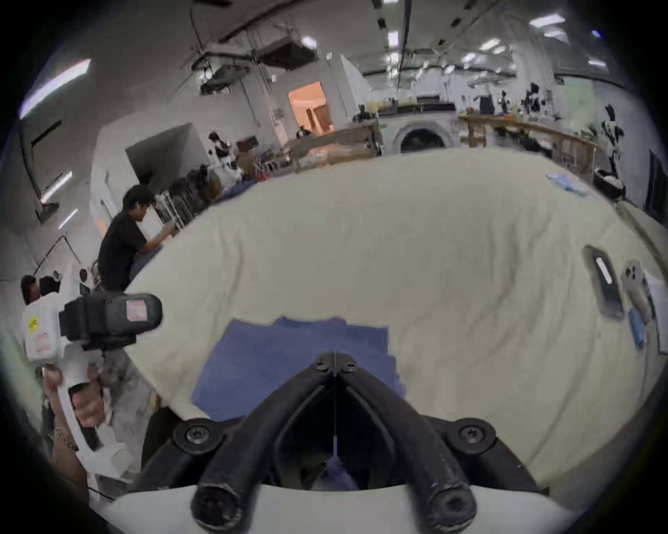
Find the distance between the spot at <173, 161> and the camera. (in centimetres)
384.6 cm.
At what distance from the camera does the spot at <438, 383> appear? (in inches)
6.4 in.
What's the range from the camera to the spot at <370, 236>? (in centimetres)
37.5 cm.
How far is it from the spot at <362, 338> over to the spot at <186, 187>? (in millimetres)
5484 mm.
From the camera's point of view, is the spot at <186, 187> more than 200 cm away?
Yes.
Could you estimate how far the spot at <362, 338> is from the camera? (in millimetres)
224 mm.
